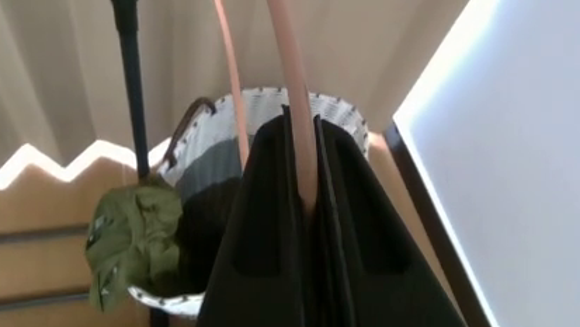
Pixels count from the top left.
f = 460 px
[request] Pick the farther one: the point at 558,219 or the point at 444,45.
[reply] The point at 444,45
[request] Give me the depth of the point at 416,173. No need to be exact. Say it as you would aloud.
[reply] One thousand two hundred ninety-one millimetres
[request] Can you tell if the point at 458,287 is closer to the camera than the point at 530,101? Yes or no?
[reply] No
[request] nearer the camera? the point at 375,131 or the point at 575,228
[reply] The point at 575,228
